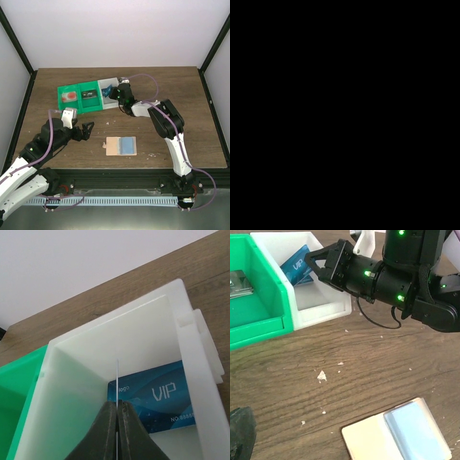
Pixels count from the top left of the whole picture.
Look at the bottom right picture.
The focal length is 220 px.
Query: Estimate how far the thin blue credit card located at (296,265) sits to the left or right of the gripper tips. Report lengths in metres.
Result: 0.111 m to the left
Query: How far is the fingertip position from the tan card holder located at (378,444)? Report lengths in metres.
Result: 0.259 m
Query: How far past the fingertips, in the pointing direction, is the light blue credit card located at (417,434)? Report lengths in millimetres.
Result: 181 mm
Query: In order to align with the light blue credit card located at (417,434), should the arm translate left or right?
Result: right
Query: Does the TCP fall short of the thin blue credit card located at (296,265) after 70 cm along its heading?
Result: no
